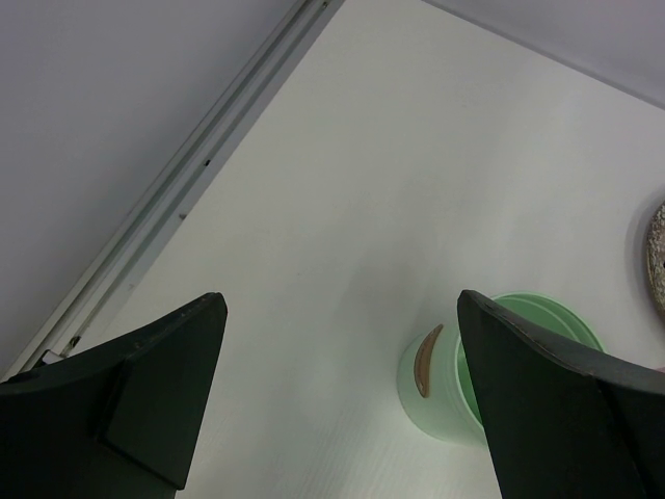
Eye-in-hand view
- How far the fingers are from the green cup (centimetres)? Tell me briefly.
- Distance from the claw tips to the green cup is estimated at 17.0cm.
